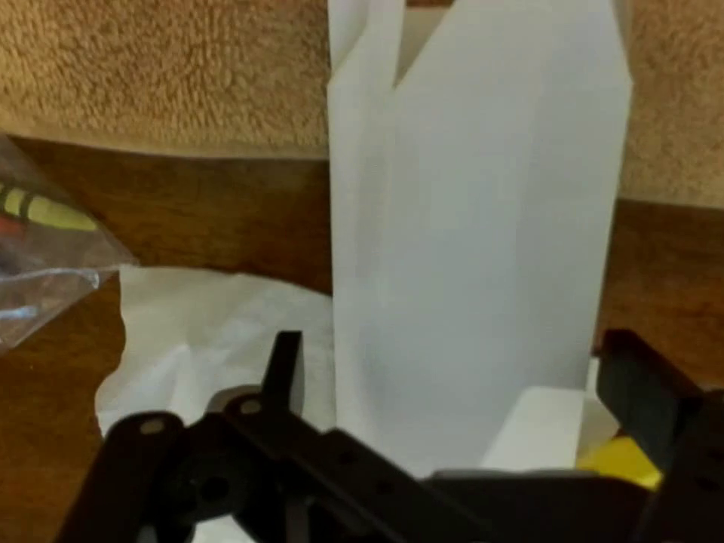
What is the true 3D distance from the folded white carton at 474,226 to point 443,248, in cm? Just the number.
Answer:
1.1
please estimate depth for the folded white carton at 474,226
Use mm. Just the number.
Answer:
151
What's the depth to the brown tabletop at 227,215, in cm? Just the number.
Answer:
17.7
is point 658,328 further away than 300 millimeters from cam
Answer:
no
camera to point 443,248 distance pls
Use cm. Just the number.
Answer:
15.5
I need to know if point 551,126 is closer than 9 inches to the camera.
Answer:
yes
